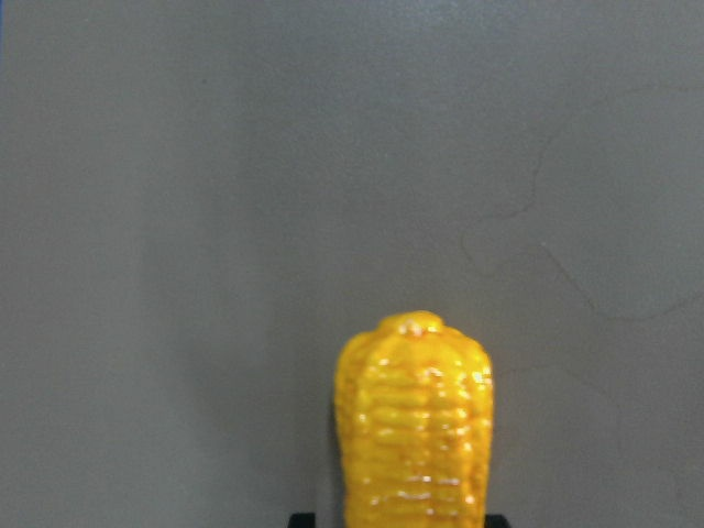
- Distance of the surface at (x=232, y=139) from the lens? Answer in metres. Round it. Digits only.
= 0.16
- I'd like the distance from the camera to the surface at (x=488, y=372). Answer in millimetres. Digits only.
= 140
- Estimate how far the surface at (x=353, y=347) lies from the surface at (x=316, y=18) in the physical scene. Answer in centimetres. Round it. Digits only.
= 10
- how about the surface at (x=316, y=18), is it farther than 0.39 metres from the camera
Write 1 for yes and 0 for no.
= 0
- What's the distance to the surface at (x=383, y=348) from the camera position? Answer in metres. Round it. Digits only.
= 0.13
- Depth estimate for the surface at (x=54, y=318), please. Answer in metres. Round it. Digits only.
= 0.17
